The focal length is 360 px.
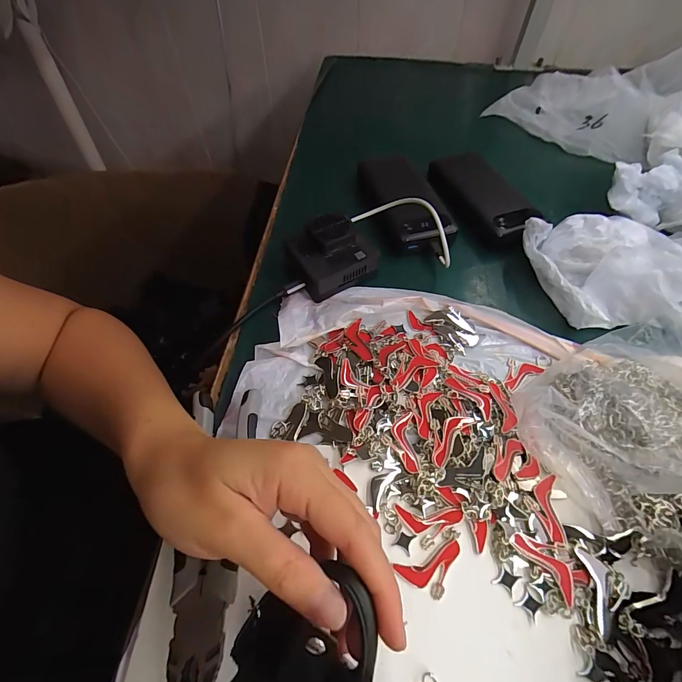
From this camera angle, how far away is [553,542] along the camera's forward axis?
23.7 centimetres

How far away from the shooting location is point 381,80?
78.6 cm

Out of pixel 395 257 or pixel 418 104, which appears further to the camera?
pixel 418 104

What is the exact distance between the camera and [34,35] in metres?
0.69

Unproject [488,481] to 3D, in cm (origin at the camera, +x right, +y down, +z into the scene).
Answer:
(10.6, 10.0, 25.7)

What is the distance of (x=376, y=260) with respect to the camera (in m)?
0.37

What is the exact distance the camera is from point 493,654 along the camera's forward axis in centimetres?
21.4

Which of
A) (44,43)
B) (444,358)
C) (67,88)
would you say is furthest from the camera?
(67,88)

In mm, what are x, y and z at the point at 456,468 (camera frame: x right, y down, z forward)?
(85, 93, 264)

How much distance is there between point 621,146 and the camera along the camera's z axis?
0.50 metres

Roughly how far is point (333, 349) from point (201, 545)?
198 mm

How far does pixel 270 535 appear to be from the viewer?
0.15 m

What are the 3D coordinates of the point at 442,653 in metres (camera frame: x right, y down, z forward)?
(0.060, 0.186, 0.213)

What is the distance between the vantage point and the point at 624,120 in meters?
0.49

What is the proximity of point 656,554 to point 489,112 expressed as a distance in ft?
2.04

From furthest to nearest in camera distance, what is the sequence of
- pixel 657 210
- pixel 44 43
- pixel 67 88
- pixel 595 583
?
pixel 67 88
pixel 44 43
pixel 657 210
pixel 595 583

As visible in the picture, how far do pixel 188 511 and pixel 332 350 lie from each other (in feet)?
0.63

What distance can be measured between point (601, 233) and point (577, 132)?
261 millimetres

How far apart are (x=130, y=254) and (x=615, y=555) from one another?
1305 mm

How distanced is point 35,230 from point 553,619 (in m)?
1.24

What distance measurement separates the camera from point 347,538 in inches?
5.85

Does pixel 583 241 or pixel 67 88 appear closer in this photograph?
pixel 583 241

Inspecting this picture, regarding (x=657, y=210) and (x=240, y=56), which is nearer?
(x=657, y=210)
